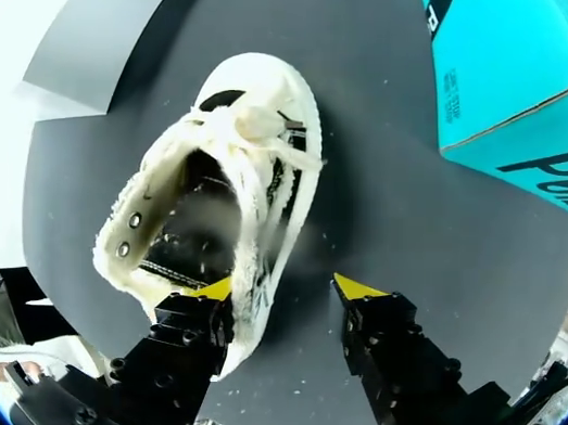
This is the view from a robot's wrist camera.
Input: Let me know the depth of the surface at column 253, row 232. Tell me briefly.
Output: The surface at column 253, row 232 lies at roughly 10.1 cm from the camera.
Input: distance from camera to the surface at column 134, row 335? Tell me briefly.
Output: The estimated depth of the surface at column 134, row 335 from the camera is 21.5 cm.
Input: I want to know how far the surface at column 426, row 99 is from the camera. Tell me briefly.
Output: The surface at column 426, row 99 is at a depth of 15.6 cm.
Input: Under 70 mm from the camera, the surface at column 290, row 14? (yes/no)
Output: No
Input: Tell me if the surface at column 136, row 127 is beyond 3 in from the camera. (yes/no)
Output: Yes
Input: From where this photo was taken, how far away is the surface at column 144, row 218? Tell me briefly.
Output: From the lens, the surface at column 144, row 218 is about 11.0 cm away.
